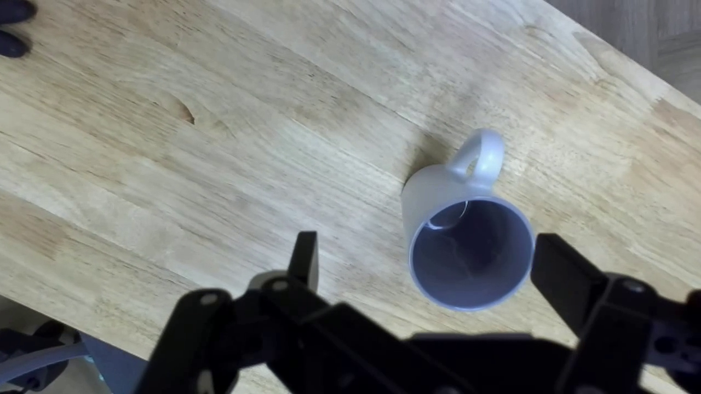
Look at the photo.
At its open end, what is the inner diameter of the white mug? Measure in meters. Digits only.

0.078

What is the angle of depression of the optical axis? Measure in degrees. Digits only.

72

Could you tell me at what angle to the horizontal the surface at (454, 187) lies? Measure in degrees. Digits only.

86

